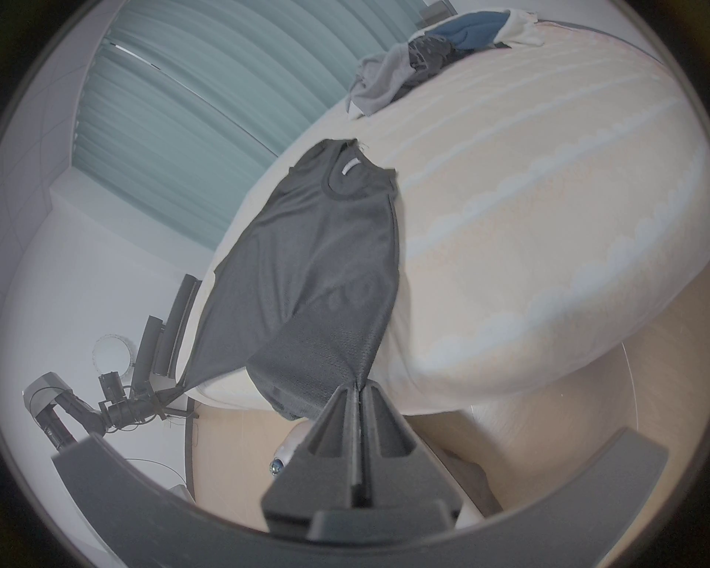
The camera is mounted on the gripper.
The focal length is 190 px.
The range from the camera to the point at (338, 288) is 15.2 centimeters.
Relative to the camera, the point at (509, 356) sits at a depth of 8.2 centimeters.
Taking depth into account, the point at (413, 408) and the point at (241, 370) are 22.5 centimeters apart.
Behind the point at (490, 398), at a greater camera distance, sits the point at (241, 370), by 12.7 centimeters.
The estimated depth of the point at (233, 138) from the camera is 118.6 centimeters.
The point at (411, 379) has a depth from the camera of 10.7 centimeters.
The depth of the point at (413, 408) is 11.7 centimeters.
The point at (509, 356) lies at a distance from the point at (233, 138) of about 199.8 centimeters.
